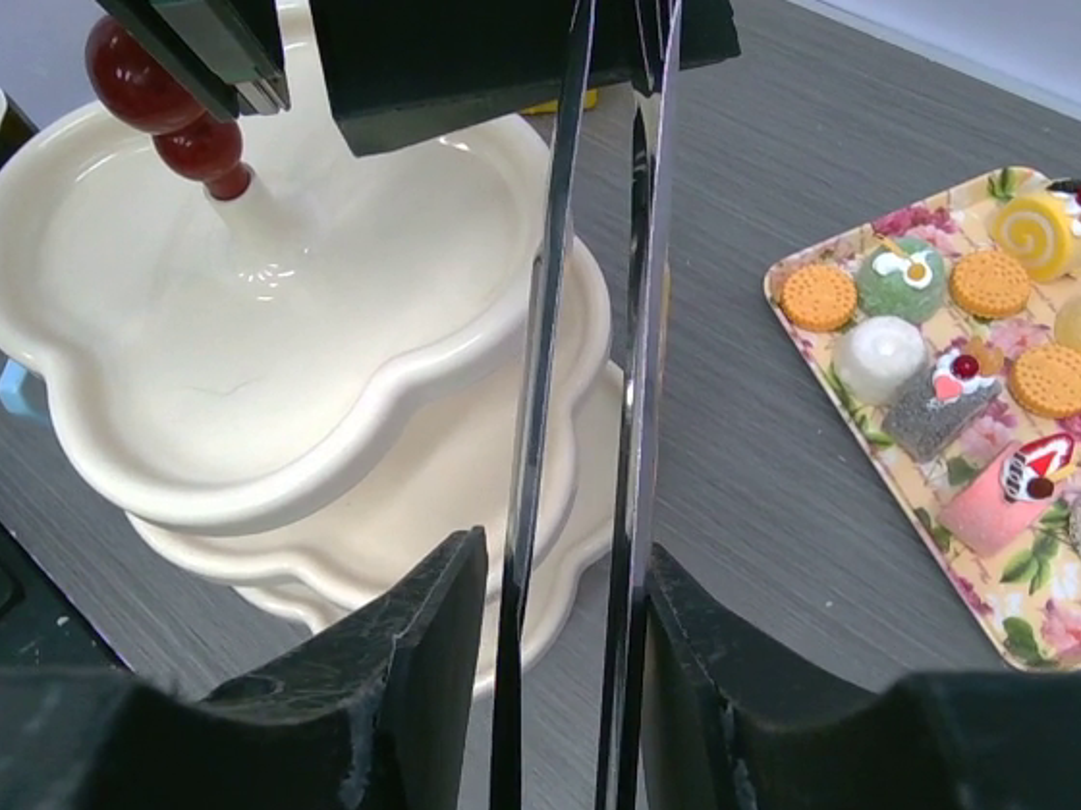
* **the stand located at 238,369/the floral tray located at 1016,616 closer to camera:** The stand
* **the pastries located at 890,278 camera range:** 47 centimeters
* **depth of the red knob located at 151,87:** 19 centimeters
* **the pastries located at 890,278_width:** 5 centimeters
